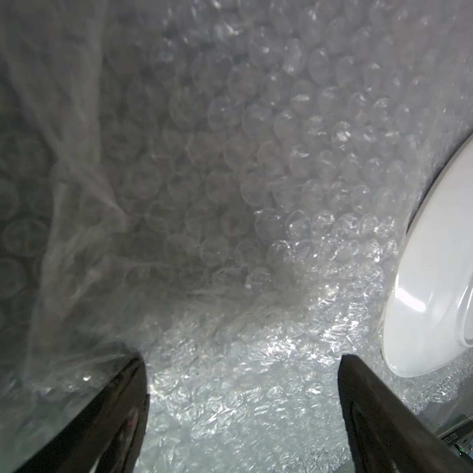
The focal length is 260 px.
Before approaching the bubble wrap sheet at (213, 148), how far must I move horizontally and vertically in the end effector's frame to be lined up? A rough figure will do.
left: 1cm, up: 7cm

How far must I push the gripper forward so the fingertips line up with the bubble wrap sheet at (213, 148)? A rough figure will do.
approx. 2cm

